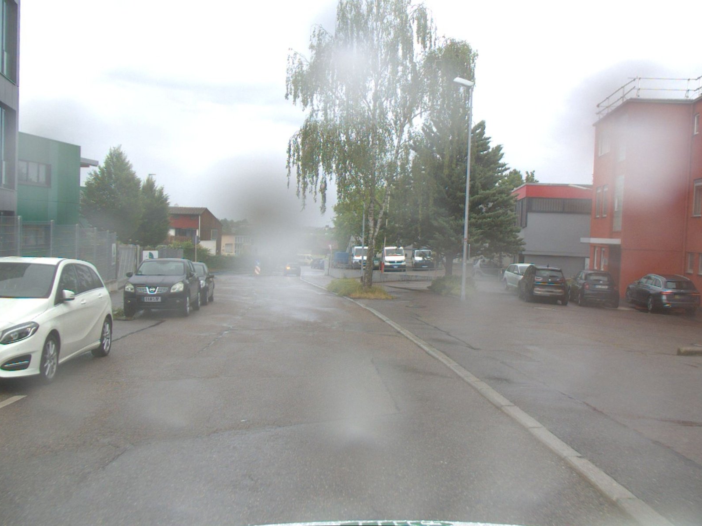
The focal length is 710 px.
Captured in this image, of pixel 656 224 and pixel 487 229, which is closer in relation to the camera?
pixel 487 229

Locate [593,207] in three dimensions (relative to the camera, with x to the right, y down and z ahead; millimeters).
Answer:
(14566, -3216, 42391)

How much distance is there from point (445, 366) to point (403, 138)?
25.6 metres

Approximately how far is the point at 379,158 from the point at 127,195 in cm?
2412

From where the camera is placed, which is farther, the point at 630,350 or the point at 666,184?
the point at 666,184

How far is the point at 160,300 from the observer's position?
64.4 feet

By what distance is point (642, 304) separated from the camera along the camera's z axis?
32506mm

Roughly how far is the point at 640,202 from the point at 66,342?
103 ft

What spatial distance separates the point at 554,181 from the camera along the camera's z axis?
157ft

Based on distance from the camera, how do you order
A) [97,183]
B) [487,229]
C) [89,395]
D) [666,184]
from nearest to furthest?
[89,395], [487,229], [666,184], [97,183]

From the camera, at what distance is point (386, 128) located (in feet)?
112

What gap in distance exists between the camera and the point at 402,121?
32.2 m

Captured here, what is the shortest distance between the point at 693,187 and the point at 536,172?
4515 centimetres

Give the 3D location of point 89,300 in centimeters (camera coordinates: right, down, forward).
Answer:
(-396, 53, 1079)

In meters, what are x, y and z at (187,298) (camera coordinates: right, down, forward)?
(-4.59, 0.95, 19.89)

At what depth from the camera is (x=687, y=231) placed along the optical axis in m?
34.6

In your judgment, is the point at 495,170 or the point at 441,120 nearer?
the point at 441,120

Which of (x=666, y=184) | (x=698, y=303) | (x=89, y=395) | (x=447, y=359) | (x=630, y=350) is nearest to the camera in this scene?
(x=89, y=395)

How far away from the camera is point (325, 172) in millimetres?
32802

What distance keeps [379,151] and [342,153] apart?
232 centimetres

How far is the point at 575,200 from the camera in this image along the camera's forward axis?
4765 centimetres

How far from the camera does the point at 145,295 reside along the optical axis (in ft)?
64.6

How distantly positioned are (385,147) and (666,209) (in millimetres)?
14325
